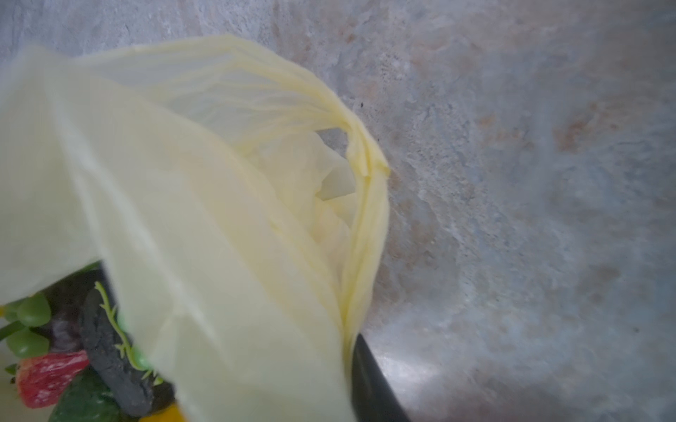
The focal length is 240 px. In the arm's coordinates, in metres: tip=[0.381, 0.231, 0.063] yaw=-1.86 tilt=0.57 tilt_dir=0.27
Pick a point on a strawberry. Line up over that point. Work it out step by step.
Strawberry: at (45, 374)
Where the gripper would land: (350, 303)
Gap right in the picture ≈ -0.218 m
Gap up in the picture ≈ -0.063 m
Picture right, in the arm's axes = (cos(yaw), sin(yaw)) = (cos(-1.86), sin(-1.86)) = (-0.285, -0.958)
Picture up, in the arm's axes = (-sin(yaw), cos(yaw)) = (0.958, -0.285)
Move = gap right · picture right + gap up · picture up = -0.218 · (-0.285, -0.958) + (-0.063) · (0.958, -0.285) = (0.002, 0.227) m
Goal = tip + move = (0.381, 0.231) + (0.002, 0.227) = (0.383, 0.458) m
Distance to move = √(0.002² + 0.227²) = 0.227 m
Already lined up (within 0.02 m)? 0.227 ≥ 0.02, so no
